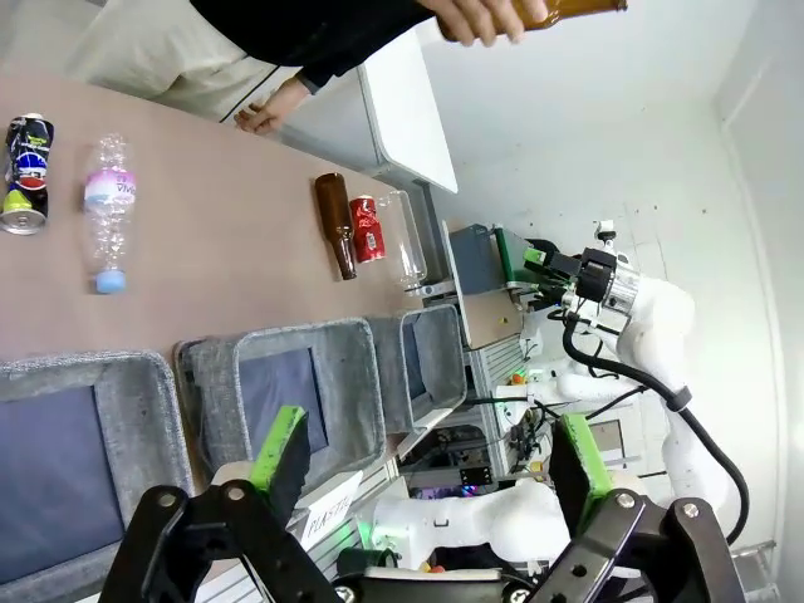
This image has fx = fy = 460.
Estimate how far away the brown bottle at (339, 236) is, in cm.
84.8
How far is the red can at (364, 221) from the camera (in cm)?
92.7
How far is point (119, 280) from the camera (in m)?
0.41
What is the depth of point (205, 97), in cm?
67.2
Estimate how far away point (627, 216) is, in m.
3.26
